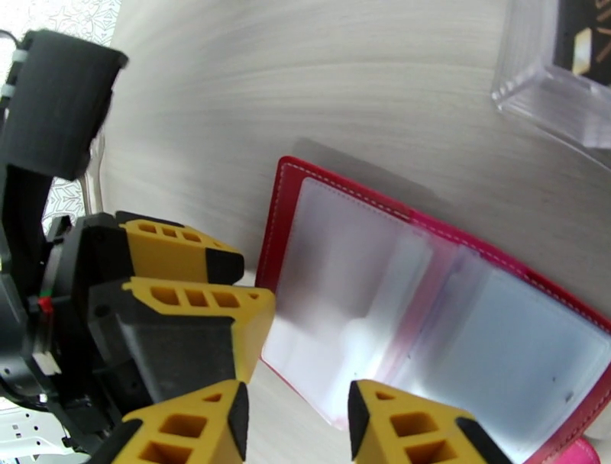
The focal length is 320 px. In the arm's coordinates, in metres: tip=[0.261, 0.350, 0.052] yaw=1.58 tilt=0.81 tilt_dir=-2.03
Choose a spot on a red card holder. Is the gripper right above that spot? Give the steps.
Red card holder: pixel (391, 297)
Spot straight below the gripper: (368, 357)
Offset right in the picture: about 0.007 m
Offset up in the picture: about 0.025 m
Picture right, in the arm's axes = (cos(yaw), sin(yaw)) = (cos(1.58), sin(1.58)) = (-0.009, 1.000)
Picture up, in the arm's axes = (-sin(yaw), cos(yaw)) = (-1.000, -0.009)
Move = offset right * picture right + offset up * picture up = 0.007 * (-0.009, 1.000) + 0.025 * (-1.000, -0.009) = (-0.025, 0.007) m
Target = tip + move = (0.261, 0.350) + (-0.025, 0.007) = (0.236, 0.357) m
Length of the move = sqrt((-0.025)^2 + 0.007^2) = 0.026 m
Lined up (within 0.02 m)? 0.026 >= 0.02, so no
